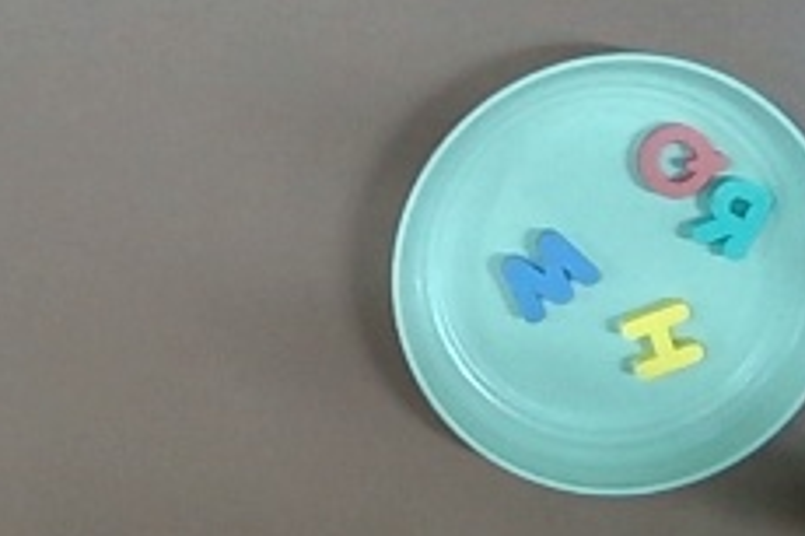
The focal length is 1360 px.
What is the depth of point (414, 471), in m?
0.639
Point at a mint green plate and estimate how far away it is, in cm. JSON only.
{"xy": [547, 394], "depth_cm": 62.4}
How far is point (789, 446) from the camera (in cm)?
63.1
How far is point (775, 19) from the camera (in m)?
0.598
